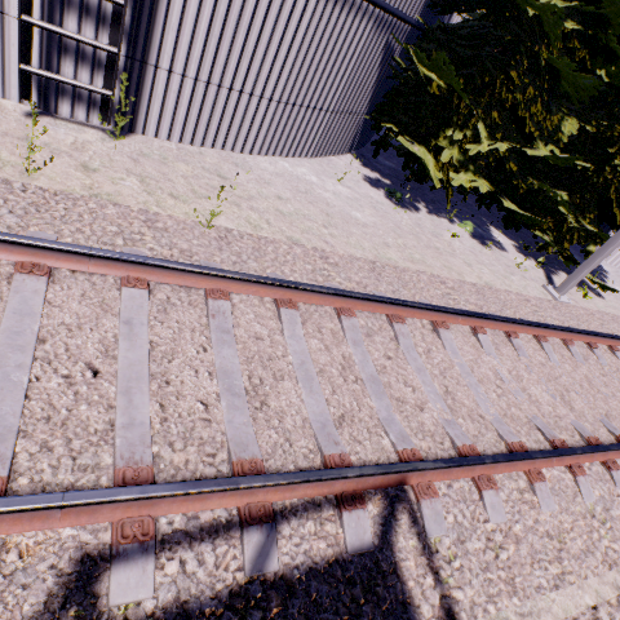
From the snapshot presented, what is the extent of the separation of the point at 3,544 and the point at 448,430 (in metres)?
3.65

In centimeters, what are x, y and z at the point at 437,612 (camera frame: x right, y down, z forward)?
(93, 221, 300)

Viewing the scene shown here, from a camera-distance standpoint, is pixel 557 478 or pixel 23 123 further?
pixel 23 123

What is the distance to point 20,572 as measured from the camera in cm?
210

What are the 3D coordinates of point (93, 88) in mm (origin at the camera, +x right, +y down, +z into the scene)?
(-2674, -2736, 5128)

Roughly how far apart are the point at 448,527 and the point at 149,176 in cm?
524

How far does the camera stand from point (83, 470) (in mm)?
2538

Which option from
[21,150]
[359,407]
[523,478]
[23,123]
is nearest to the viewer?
[359,407]

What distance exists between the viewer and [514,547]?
365 centimetres

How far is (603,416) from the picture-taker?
593 centimetres

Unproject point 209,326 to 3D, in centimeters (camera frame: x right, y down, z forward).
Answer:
(-93, 15, 383)

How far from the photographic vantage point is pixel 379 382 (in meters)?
4.30

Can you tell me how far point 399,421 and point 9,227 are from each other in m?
3.96

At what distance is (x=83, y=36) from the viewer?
4.74 metres

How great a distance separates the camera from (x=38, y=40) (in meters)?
4.90

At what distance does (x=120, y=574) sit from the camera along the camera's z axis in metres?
2.24

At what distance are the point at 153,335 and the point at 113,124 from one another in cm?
397

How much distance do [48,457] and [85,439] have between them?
0.23m

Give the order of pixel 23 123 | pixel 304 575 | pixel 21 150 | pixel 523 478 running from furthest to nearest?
1. pixel 23 123
2. pixel 21 150
3. pixel 523 478
4. pixel 304 575

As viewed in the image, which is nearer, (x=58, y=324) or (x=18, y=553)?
(x=18, y=553)

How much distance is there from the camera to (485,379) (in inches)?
207

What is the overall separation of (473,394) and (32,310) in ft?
14.8

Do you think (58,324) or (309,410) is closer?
(58,324)
